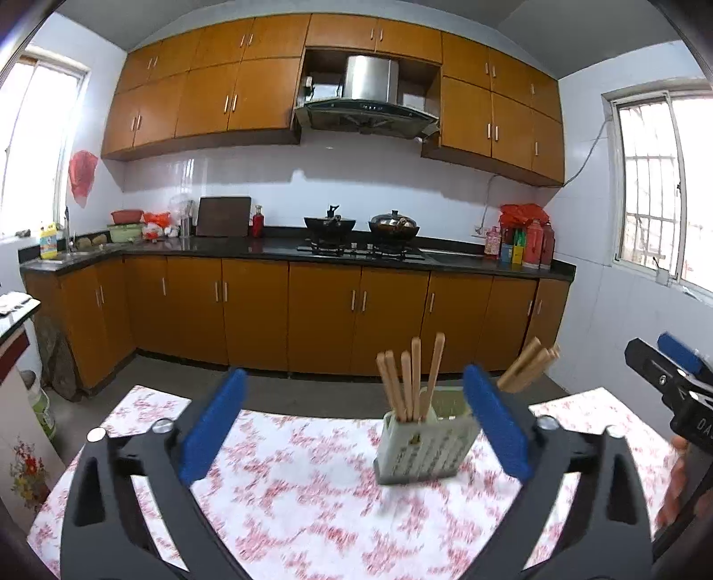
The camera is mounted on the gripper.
Prompt: Compute the norm of the vector from pixel column 222, row 334 to pixel column 356, row 151.
a. 2.6m
b. 7.6m
c. 4.4m
d. 1.5m
Response: d

Prompt: Would you say pixel column 475, row 106 sits under 0.61m away from the camera?
a. Yes
b. No
Response: b

Prompt: How far does the camera sit from pixel column 313, row 144?
a. 2.8m
b. 1.1m
c. 1.8m
Response: c

